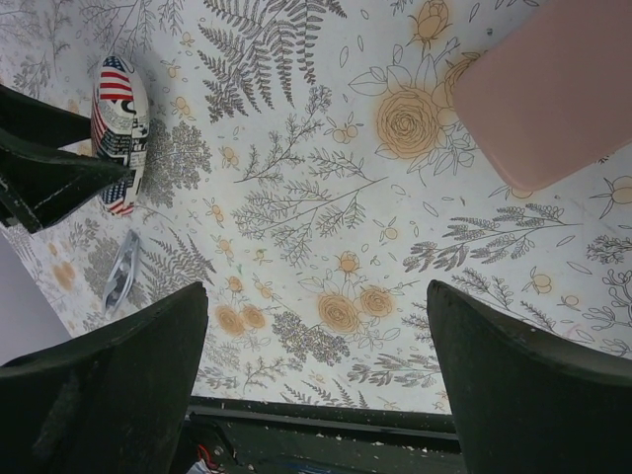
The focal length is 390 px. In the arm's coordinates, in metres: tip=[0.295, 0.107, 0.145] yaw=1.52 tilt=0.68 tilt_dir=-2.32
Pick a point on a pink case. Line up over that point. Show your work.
Pink case: pixel (548, 99)
Spot straight below the gripper: (424, 193)
Offset right in the picture ≈ 0.060 m
Offset up in the picture ≈ 0.064 m
Picture right, in the arm's axes = (cos(yaw), sin(yaw)) = (cos(1.52), sin(1.52)) = (0.051, 0.999)
Picture up, in the arm's axes = (-sin(yaw), cos(yaw)) = (-0.999, 0.051)
Move = offset right × picture right + offset up × picture up = 0.060 × (0.051, 0.999) + 0.064 × (-0.999, 0.051) = (-0.061, 0.063) m
Target = tip + move = (0.295, 0.107) + (-0.061, 0.063) = (0.234, 0.170) m
Distance to move = √((-0.061)² + 0.063²) = 0.088 m
Lined up to begin with (within 0.02 m)? 0.088 ≥ 0.02, so no
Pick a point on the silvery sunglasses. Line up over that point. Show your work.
Silvery sunglasses: pixel (120, 272)
Spot straight below the gripper: (424, 193)
Offset right in the picture ≈ -0.330 m
Offset up in the picture ≈ -0.142 m
Picture right, in the arm's axes = (cos(yaw), sin(yaw)) = (cos(1.52), sin(1.52)) = (0.051, 0.999)
Picture up, in the arm's axes = (-sin(yaw), cos(yaw)) = (-0.999, 0.051)
Move = offset right × picture right + offset up × picture up = -0.330 × (0.051, 0.999) + (-0.142) × (-0.999, 0.051) = (0.125, -0.337) m
Target = tip + move = (0.295, 0.107) + (0.125, -0.337) = (0.420, -0.230) m
Distance to move = √(0.125² + (-0.337)²) = 0.359 m
Lined up to begin with (within 0.02 m)? 0.359 ≥ 0.02, so no
